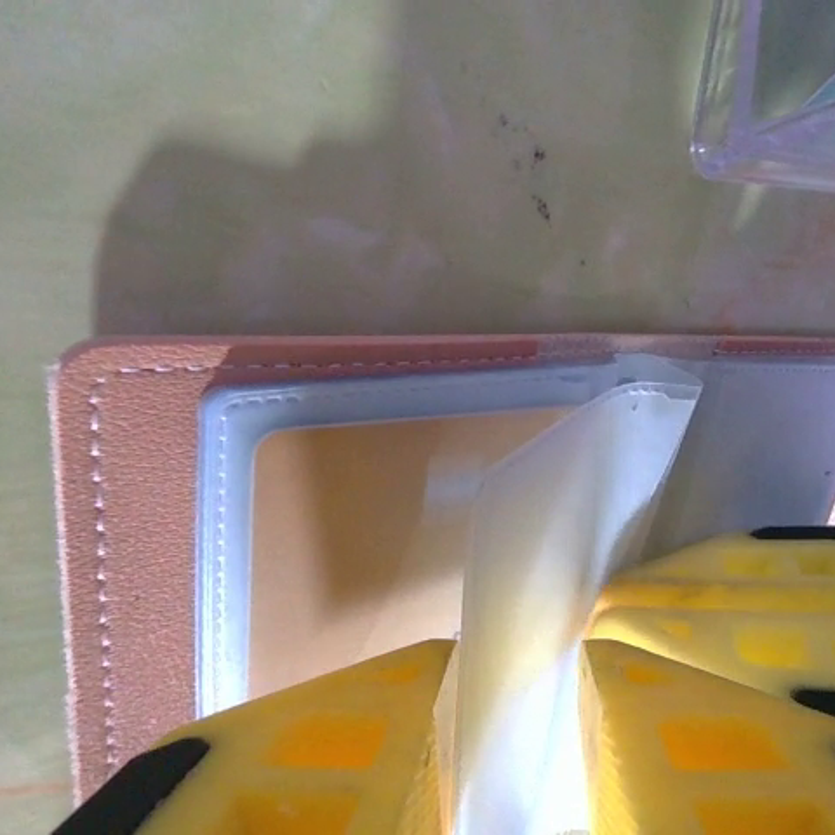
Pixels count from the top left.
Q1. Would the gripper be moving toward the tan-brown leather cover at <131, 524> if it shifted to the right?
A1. no

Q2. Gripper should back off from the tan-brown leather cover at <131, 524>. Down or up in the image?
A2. down

